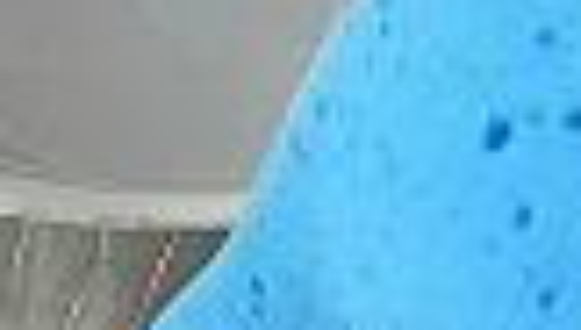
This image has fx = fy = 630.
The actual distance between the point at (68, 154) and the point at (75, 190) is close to 1.8 cm.
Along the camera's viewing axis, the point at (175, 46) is 29.6 cm out.
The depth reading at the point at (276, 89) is 31.9 cm.
